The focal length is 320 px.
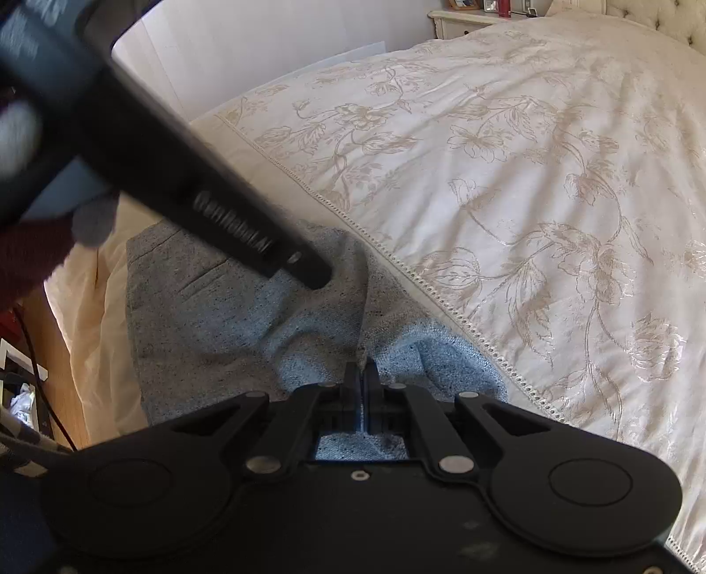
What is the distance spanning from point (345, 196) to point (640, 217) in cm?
30.0

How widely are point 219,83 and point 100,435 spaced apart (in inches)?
47.43

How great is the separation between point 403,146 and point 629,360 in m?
0.307

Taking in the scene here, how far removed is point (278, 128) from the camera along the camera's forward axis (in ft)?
1.430

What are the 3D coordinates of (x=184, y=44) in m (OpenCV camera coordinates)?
(-0.618, -0.859, 0.794)

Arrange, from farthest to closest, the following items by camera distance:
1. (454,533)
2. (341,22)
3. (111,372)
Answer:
(341,22) > (111,372) > (454,533)

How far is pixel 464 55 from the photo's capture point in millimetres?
539

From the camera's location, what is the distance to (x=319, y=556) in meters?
0.035

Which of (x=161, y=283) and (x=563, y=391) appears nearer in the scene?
(x=563, y=391)

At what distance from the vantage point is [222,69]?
36.98 inches

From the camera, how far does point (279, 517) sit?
43mm

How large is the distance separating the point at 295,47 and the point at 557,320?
4.447 ft

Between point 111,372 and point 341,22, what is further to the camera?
point 341,22

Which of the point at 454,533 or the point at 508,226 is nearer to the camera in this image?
the point at 454,533

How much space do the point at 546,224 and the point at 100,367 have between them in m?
0.455

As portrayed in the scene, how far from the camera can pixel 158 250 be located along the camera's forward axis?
0.934 ft

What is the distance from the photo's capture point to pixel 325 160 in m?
0.358

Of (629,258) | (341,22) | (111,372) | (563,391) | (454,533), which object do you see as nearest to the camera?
(454,533)

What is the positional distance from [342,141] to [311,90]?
0.208 metres

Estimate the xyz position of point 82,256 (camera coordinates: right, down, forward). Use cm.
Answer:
(-43.0, -5.0, 37.2)

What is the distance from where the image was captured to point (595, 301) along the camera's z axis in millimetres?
202

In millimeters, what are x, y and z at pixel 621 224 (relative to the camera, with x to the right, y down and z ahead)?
(241, -59, 231)

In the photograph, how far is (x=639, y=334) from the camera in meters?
0.177
